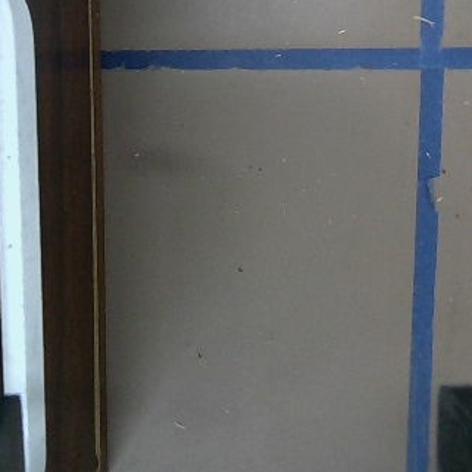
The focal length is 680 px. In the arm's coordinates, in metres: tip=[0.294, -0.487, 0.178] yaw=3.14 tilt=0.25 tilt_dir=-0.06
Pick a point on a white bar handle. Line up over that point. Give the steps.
White bar handle: pixel (13, 215)
Going straight down, the gripper lands at: (290, 245)
Gap right in the image ≈ -0.061 m
Gap up in the image ≈ 0.042 m
Image right, in the arm's axes = (cos(yaw), sin(yaw)) = (cos(3.14), sin(3.14)) = (-1.000, 0.002)
Image up, in the arm's axes = (-sin(yaw), cos(yaw)) = (-0.002, -1.000)
Move = gap right × image right + gap up × image up = -0.061 × (-1.000, 0.002) + 0.042 × (-0.002, -1.000) = (0.061, -0.042) m
Target = tip + move = (0.294, -0.487) + (0.061, -0.042) = (0.355, -0.529) m
Length of the move = √(0.061² + (-0.042)²) = 0.074 m
Lined up before the move (within 0.02 m)? 0.074 ≥ 0.02, so no
